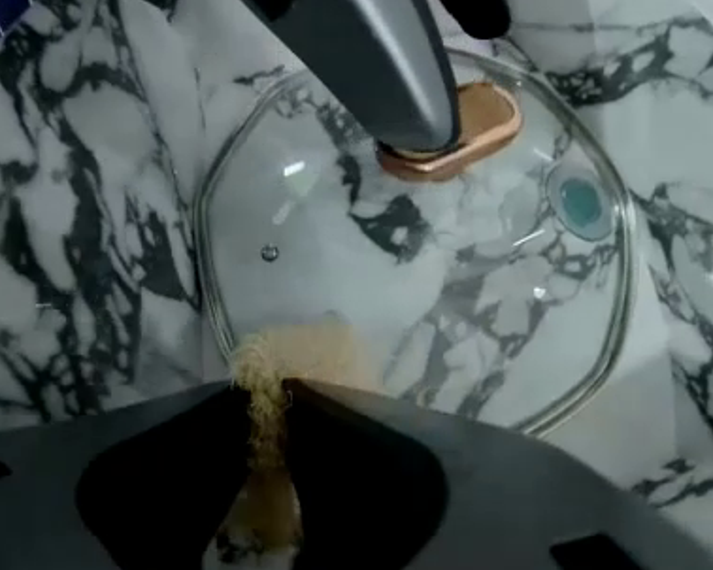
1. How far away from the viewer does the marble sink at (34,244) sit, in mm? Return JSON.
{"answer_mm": 56}
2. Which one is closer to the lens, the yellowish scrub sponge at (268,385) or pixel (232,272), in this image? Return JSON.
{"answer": "yellowish scrub sponge at (268,385)"}
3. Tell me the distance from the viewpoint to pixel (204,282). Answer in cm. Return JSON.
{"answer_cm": 17.0}
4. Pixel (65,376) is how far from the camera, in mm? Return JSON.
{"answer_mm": 66}
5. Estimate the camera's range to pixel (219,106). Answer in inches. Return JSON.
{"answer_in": 8.3}
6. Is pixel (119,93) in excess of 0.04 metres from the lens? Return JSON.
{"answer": true}
